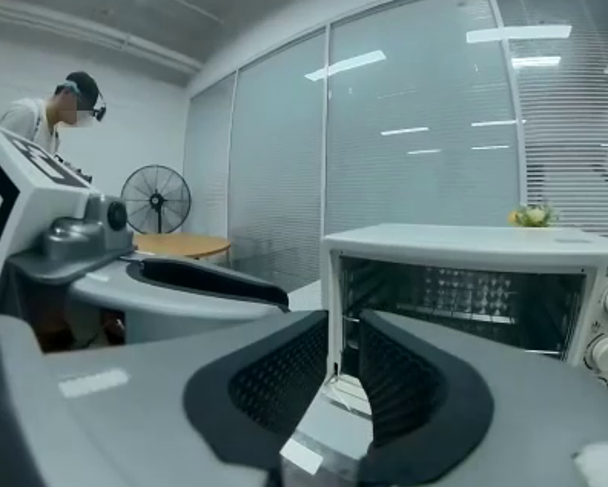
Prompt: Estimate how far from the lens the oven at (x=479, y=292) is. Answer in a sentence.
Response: The oven at (x=479, y=292) is at a depth of 16.0 inches.

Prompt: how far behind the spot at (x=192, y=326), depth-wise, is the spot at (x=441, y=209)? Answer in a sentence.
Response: Relative to the spot at (x=192, y=326), the spot at (x=441, y=209) is further back by 34.6 inches.

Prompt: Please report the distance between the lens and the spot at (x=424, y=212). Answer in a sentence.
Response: Looking through the camera, the spot at (x=424, y=212) is about 40.7 inches away.

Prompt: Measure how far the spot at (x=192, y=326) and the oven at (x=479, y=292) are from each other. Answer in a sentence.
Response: The oven at (x=479, y=292) lies at a distance from the spot at (x=192, y=326) of about 20.4 inches.

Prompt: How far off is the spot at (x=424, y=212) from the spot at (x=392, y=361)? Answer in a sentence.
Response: The direct distance between the spot at (x=392, y=361) and the spot at (x=424, y=212) works out to 43.9 inches.

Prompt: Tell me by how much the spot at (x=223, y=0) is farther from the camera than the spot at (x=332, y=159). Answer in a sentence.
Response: From the viewpoint, the spot at (x=223, y=0) is farther than the spot at (x=332, y=159) by approximately 17.9 inches.

